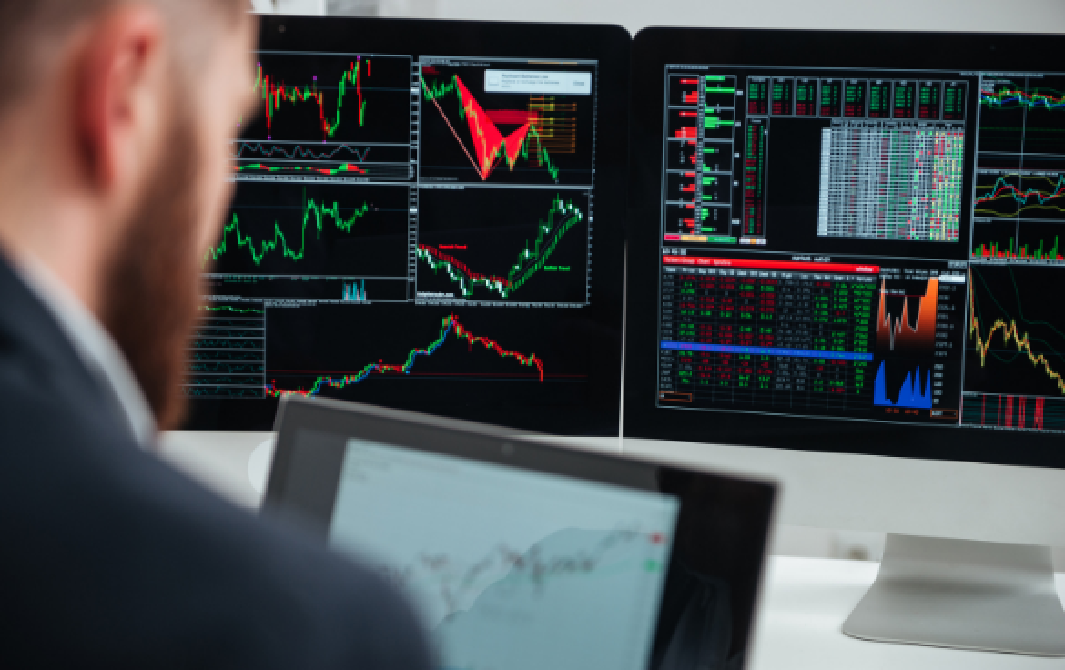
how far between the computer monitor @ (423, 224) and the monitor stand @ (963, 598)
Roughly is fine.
582 millimeters
